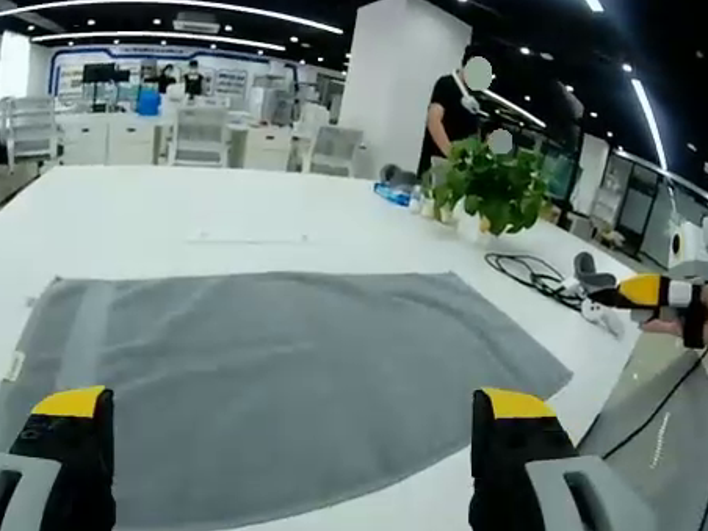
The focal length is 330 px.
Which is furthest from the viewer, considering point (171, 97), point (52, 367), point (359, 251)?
point (171, 97)

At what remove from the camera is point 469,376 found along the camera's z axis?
0.392 m

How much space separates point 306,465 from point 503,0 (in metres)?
4.172

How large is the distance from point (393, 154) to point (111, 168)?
2.899 meters

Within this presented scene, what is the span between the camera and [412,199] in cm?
107.6

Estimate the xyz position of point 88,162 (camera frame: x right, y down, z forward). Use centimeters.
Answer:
(-210.2, -81.2, 193.6)

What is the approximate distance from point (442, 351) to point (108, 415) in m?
0.408

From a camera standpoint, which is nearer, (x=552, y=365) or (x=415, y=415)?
(x=415, y=415)

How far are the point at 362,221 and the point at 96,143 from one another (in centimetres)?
245.1

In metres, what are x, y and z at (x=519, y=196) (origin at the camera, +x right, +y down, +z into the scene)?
(0.442, -0.171, 0.787)

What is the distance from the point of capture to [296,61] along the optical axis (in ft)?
18.599

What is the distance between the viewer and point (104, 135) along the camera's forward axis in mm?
1934

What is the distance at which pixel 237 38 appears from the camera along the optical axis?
5028mm

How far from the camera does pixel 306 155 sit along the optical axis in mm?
2904

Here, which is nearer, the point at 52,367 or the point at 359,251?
the point at 52,367

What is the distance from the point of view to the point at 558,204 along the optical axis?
1.813m

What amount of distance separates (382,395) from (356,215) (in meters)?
0.625

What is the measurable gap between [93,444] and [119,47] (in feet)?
24.052

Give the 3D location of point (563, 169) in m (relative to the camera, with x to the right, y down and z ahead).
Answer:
(1.274, -0.532, 1.641)

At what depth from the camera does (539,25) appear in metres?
2.701

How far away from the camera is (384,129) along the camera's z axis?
3.234 m

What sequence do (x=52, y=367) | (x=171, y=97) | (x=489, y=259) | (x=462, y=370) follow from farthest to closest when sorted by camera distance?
(x=171, y=97) → (x=489, y=259) → (x=462, y=370) → (x=52, y=367)

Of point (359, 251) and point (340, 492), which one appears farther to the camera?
point (359, 251)
